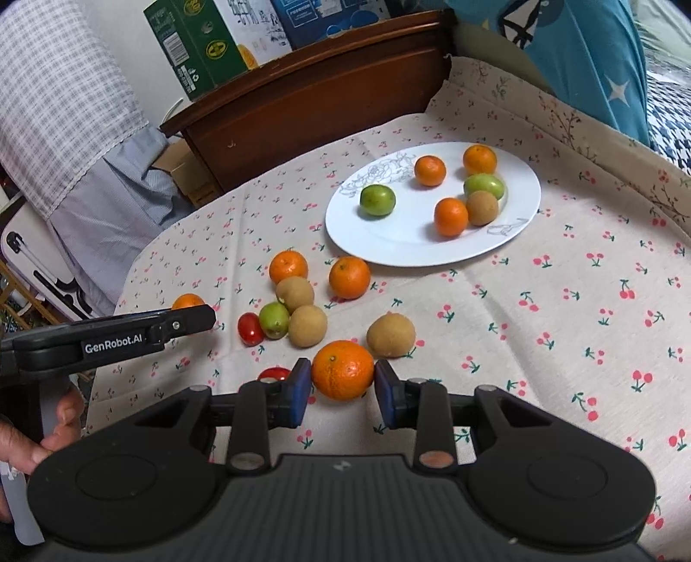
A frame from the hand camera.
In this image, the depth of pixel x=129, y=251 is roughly 629 millimetres.
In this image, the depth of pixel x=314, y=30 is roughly 521 millimetres.
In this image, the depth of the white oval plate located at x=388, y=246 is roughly 250 millimetres.
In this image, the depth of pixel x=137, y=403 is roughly 248 millimetres.
